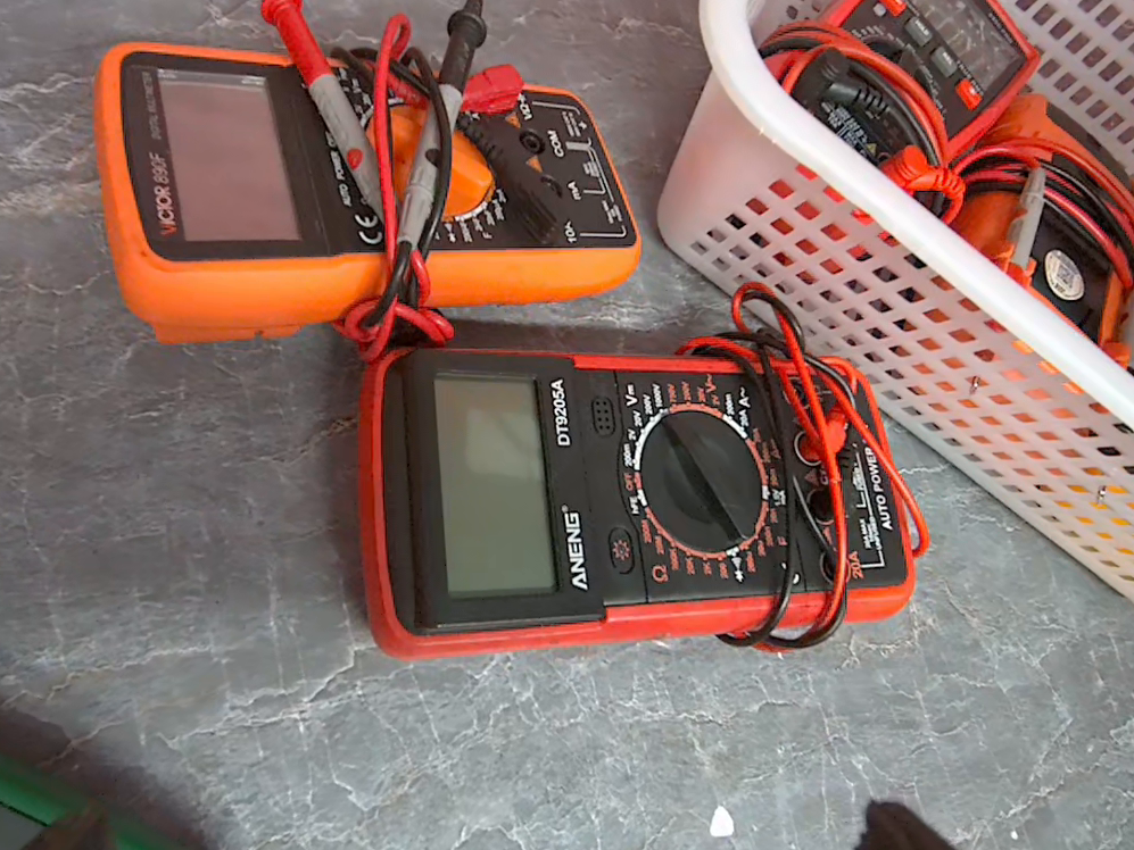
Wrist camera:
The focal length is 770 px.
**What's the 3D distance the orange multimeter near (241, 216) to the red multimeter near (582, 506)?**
around 126 mm

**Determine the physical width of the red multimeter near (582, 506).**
around 84 mm

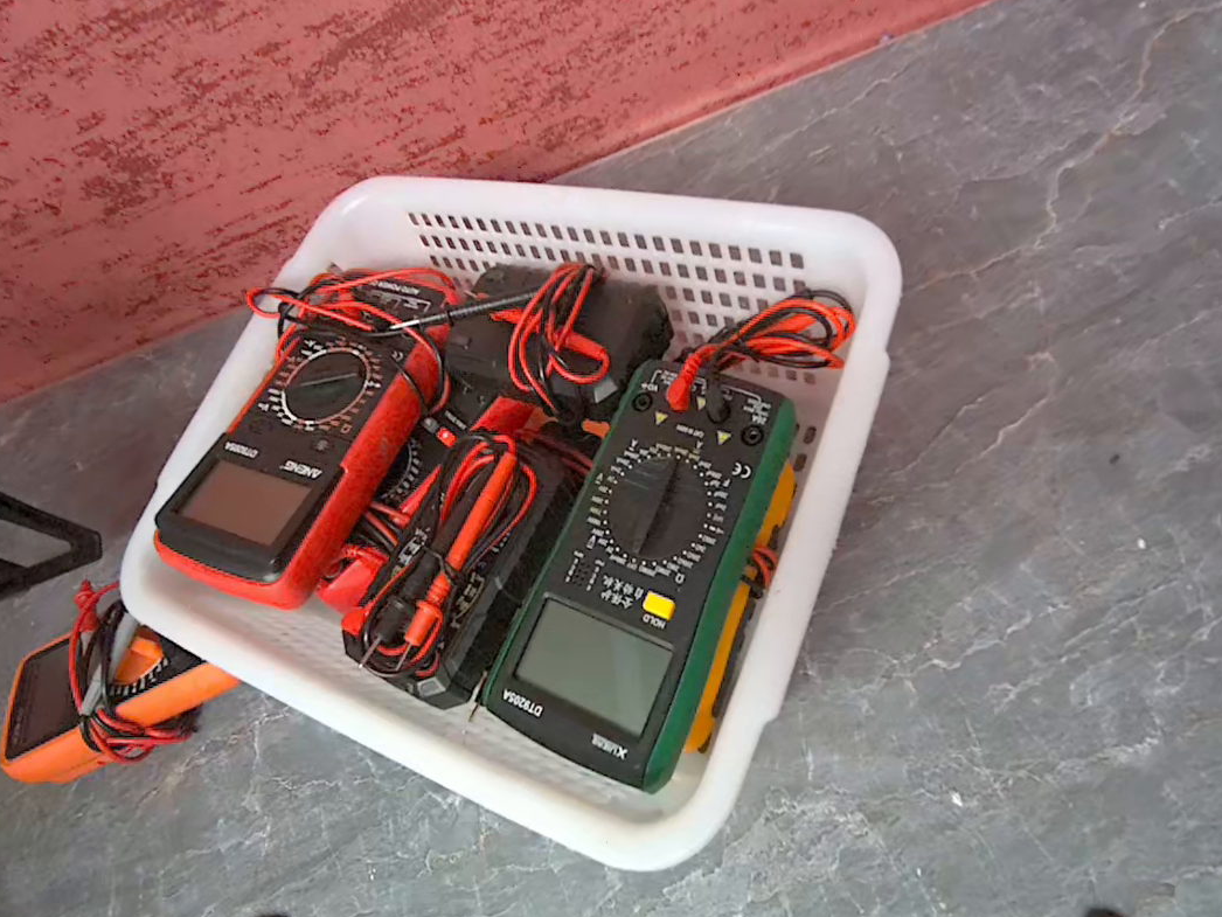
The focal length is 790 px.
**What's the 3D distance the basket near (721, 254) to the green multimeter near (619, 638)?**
around 180 mm

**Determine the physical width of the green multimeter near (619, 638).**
around 81 mm

